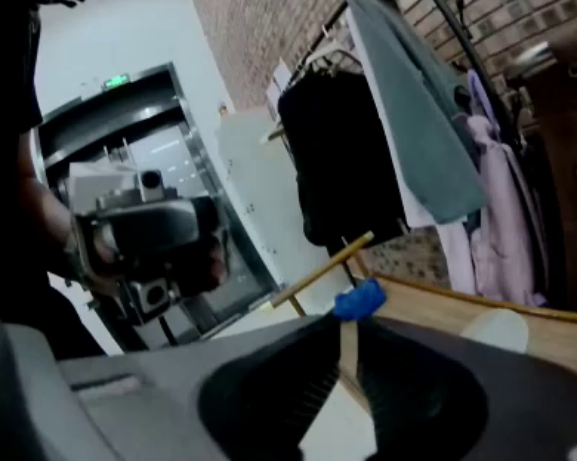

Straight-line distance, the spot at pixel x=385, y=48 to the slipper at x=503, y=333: 54 cm.
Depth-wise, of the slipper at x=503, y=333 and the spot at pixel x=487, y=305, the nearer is the slipper at x=503, y=333.
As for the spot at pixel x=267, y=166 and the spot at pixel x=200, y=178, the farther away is the spot at pixel x=200, y=178.
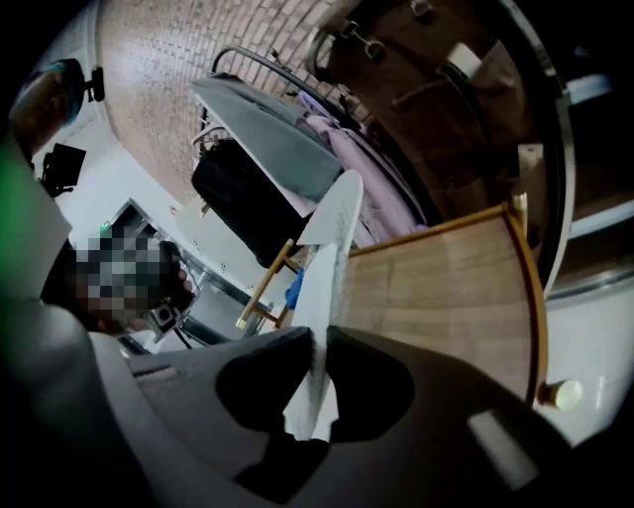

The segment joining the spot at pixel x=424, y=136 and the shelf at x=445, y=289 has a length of 26 cm.
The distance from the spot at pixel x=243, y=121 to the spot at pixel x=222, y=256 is 170 cm.
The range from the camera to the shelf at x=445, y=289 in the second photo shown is 18 cm.
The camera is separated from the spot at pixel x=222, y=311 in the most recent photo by 231 cm.
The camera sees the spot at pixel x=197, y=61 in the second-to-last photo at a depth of 244 cm.
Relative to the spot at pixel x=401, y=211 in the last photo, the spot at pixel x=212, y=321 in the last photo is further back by 186 cm.
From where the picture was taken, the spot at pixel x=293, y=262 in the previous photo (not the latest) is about 206 cm away.
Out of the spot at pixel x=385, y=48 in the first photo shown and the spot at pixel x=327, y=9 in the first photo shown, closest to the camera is the spot at pixel x=385, y=48 in the first photo shown.
